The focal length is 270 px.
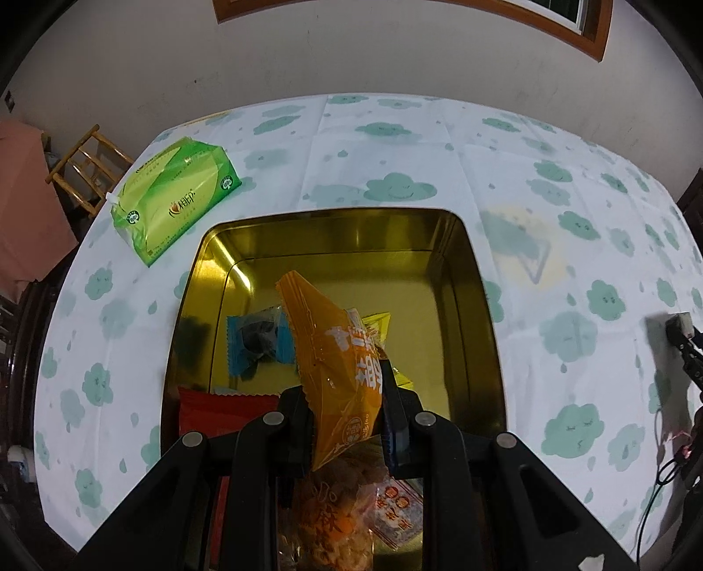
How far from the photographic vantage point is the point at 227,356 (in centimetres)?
16.1

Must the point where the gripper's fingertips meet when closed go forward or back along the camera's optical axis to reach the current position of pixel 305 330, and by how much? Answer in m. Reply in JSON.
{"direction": "back", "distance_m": 0.044}

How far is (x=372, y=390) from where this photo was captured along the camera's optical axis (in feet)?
0.270

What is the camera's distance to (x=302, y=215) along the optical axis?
0.167 m

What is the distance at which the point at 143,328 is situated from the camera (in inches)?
7.54

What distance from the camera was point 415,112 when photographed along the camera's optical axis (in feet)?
1.043

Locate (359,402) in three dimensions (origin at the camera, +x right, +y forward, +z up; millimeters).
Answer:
(3, 77, -31)

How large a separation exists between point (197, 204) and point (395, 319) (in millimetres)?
214

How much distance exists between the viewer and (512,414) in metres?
0.147

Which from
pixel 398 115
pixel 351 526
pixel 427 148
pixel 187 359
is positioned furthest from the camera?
pixel 398 115

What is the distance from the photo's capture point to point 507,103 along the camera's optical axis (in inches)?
30.06

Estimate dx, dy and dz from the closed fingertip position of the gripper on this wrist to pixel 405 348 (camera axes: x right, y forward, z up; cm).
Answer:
(3.6, 4.2, 0.2)

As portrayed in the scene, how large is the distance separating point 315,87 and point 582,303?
1092mm

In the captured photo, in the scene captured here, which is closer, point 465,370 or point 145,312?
point 465,370

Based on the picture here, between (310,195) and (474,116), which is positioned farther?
(474,116)

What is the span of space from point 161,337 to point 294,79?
105.7 centimetres

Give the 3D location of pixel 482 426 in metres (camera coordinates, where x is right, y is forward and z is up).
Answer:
(0.074, 0.126, -0.072)

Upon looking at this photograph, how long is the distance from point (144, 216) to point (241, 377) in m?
0.183

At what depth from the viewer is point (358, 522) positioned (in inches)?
3.76

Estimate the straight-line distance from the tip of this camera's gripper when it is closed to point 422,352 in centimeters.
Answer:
6.2

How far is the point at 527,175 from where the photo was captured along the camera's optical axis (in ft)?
0.820

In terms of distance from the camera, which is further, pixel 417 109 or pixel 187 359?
pixel 417 109

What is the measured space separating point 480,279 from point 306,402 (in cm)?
10.9

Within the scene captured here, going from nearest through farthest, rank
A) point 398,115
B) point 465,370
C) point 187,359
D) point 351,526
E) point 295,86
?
1. point 351,526
2. point 187,359
3. point 465,370
4. point 398,115
5. point 295,86

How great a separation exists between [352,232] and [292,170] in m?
0.137

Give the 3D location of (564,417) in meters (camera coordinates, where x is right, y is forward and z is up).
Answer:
(0.158, 0.139, -0.087)

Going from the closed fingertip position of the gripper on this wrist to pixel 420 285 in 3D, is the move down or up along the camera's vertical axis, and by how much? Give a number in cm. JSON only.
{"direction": "up", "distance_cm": 4.4}
